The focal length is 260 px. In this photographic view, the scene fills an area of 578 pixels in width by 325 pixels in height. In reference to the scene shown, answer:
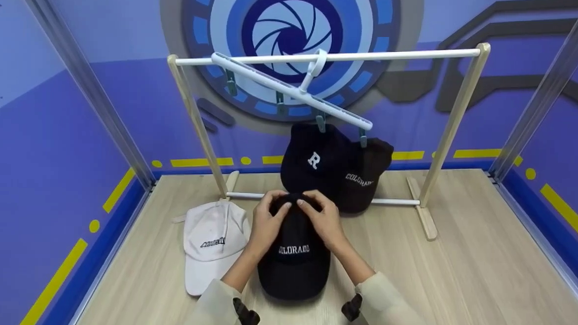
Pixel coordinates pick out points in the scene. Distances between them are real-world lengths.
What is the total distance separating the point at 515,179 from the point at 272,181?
77.8 cm

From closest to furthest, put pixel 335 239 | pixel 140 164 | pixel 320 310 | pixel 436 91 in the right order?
pixel 335 239, pixel 320 310, pixel 436 91, pixel 140 164

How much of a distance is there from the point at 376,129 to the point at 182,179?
0.681m

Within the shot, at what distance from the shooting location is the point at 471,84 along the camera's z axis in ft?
1.624

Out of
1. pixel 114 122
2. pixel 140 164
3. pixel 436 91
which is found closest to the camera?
pixel 436 91

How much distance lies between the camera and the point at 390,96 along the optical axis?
0.724m

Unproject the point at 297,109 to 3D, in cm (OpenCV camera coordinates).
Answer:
(2.5, -15.6, 76.6)

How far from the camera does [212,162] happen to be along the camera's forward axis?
729 millimetres

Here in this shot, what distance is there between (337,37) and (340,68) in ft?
0.263

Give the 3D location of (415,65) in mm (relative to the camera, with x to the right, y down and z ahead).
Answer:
(326, -250, 661)

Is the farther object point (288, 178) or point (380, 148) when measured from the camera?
point (288, 178)

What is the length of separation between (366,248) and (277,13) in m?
0.621

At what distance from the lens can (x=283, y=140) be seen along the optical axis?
842mm

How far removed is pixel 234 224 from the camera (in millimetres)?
707

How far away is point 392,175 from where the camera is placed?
0.867 m

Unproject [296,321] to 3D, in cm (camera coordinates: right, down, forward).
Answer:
(1.6, 34.4, 57.6)

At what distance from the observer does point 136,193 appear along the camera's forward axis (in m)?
0.919

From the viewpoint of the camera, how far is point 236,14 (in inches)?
23.06

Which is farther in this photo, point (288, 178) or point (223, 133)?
point (223, 133)

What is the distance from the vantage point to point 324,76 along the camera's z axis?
0.683m

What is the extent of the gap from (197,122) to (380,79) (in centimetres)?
48.7

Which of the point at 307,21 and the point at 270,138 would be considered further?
the point at 270,138

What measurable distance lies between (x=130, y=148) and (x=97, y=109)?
0.154m
